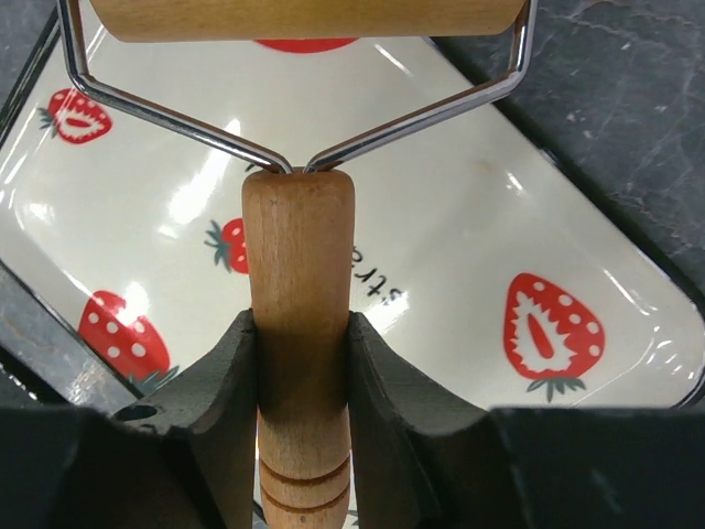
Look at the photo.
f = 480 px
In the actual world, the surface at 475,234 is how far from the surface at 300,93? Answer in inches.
4.3 inches.
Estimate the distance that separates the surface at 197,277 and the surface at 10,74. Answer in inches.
6.4 inches.
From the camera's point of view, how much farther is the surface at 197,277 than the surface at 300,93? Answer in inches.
1.5 inches.
